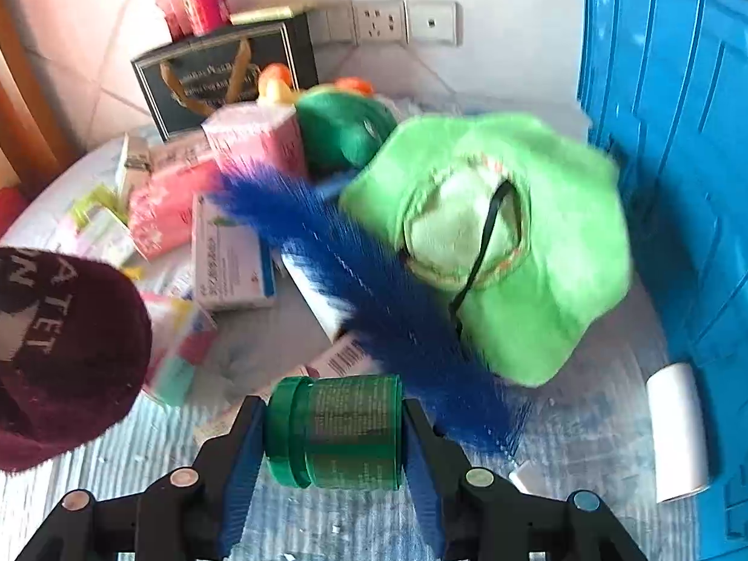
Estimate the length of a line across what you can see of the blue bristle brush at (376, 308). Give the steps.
Real size: about 5.7 cm
Edges: (353, 332), (411, 274)
Size in pixels = sqrt((411 - 353)^2 + (332 - 274)^2) = 82 px
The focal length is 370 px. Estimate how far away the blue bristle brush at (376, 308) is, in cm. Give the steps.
Distance from the camera = focal length * real size / size in pixels = 370 * 5.7 / 82 = 25.7 cm
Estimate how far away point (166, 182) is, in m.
0.38
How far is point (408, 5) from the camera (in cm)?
43.4
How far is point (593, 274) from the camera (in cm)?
15.9
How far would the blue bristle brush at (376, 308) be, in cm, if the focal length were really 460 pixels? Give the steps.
Distance from the camera = focal length * real size / size in pixels = 460 * 5.7 / 82 = 32.0 cm
